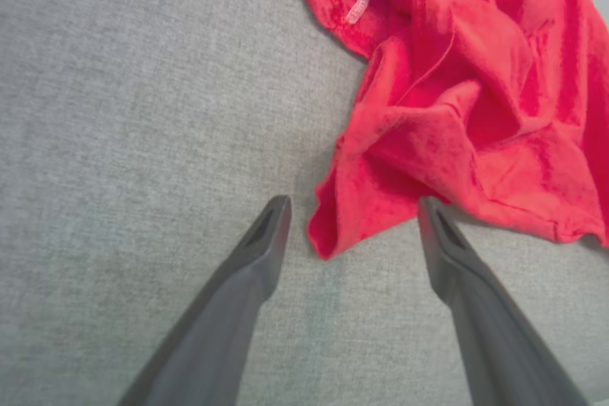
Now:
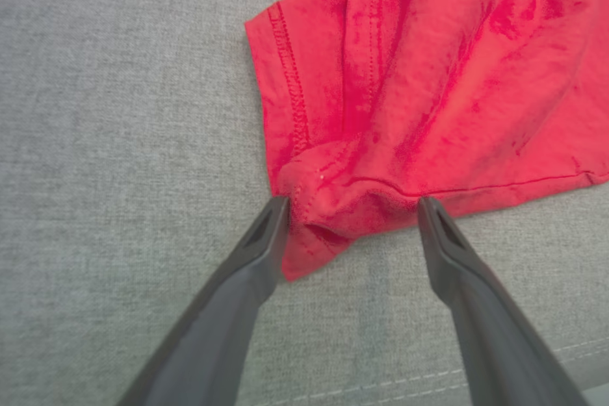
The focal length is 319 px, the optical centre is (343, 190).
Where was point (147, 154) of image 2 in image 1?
[102, 185]
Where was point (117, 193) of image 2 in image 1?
[63, 226]
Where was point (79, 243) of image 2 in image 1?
[14, 277]
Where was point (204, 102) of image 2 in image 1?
[176, 133]
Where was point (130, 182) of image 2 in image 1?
[79, 215]
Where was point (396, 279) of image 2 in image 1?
[332, 342]
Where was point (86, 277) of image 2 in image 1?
[17, 313]
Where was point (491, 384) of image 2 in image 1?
on the gripper
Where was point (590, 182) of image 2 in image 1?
moved
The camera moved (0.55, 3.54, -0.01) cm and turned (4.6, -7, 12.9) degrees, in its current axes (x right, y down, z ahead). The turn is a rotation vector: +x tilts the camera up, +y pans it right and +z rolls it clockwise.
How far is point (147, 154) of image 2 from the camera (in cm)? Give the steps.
Same point in image 1: (102, 185)
Lens distortion: small
Corrected for the turn = (102, 185) rotated by (-4.6, 7, -12.9) degrees = (164, 256)
Disparity in y = 256 − 154 = 102 px
Pixels from centre = 256 − 190 = 66 px
Depth = (focal length × move down − pixels from centre × move ahead) / disparity = (319 × 3.54 − 66 × (-0.01)) / 102 = (1129.26 − (-0.66)) / 102 = 1129.92 / 102 = 11.1 cm
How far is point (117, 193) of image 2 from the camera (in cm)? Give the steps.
Same point in image 1: (63, 226)
Lens distortion: too large to triangulate
Depth ≈ 10.3 cm
